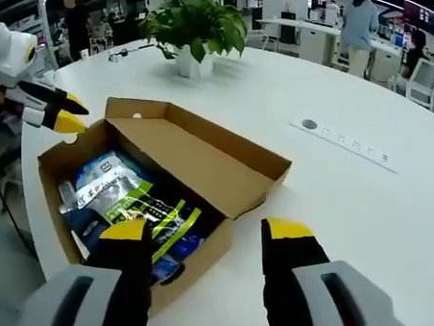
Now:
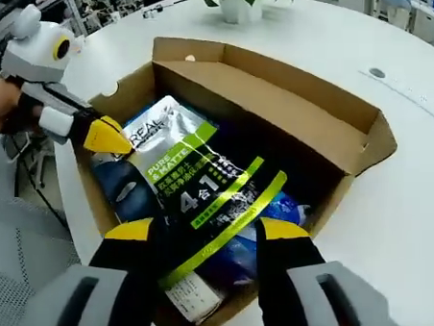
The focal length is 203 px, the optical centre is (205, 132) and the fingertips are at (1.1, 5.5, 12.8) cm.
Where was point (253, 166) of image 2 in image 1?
[179, 205]
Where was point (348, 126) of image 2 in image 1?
[260, 176]
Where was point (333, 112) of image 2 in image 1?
[250, 164]
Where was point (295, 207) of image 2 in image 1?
[198, 239]
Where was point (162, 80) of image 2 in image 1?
[113, 133]
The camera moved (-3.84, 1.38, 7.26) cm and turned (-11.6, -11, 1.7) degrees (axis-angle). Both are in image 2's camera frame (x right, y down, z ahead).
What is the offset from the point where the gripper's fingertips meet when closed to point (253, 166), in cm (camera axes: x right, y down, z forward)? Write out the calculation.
In image 1: (179, 205)
Lens distortion: too large to triangulate
Depth by eye ≈ 15.8 cm
Right of the camera ≈ 3.8 cm
Down from the camera ≈ 2.8 cm
Offset = (right, down, depth) − fingertips = (3.8, 2.8, 15.8) − (1.1, 5.5, 12.8) = (2.7, -2.7, 3.0) cm
Between the fingers? no
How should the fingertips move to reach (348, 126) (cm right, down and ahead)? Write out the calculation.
In image 1: (260, 176)
Lens distortion: too large to triangulate
Depth by eye ≈ 21.3 cm
Right of the camera ≈ 18.3 cm
Down from the camera ≈ -0.7 cm
Offset = (right, down, depth) − fingertips = (18.3, -0.7, 21.3) − (1.1, 5.5, 12.8) = (17.2, -6.2, 8.5) cm
Between the fingers? no
